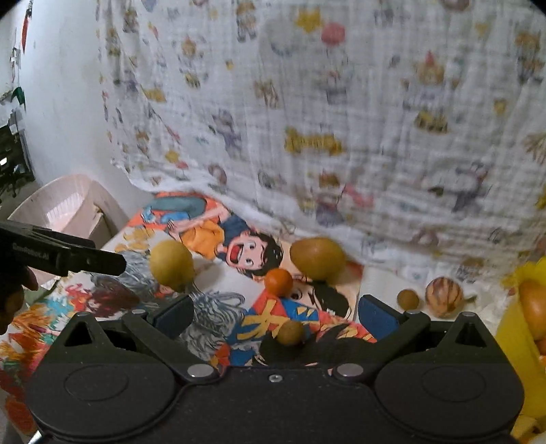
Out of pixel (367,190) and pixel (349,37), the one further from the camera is pixel (367,190).
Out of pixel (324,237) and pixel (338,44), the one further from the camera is pixel (324,237).
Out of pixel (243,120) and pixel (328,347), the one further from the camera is pixel (243,120).
